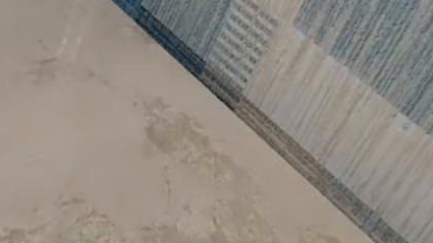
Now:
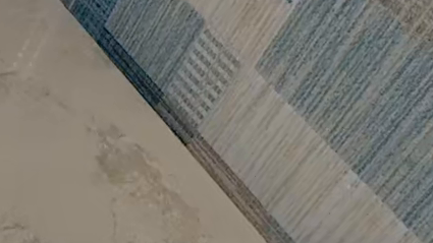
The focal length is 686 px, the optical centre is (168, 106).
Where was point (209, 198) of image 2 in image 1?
[259, 158]
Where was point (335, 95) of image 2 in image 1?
[376, 39]
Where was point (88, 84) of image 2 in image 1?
[130, 62]
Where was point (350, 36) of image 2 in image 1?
out of view
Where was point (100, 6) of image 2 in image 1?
out of view
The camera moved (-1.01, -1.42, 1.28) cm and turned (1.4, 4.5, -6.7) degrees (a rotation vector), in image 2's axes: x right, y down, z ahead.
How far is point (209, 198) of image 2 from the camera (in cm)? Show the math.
Same point in image 1: (259, 158)
Lens distortion: small, but non-square pixels can throw off triangulation
Depth ≈ 73.7 cm
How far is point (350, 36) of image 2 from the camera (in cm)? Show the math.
Same point in image 1: out of view, so can't triangulate
Depth ≈ 72.9 cm
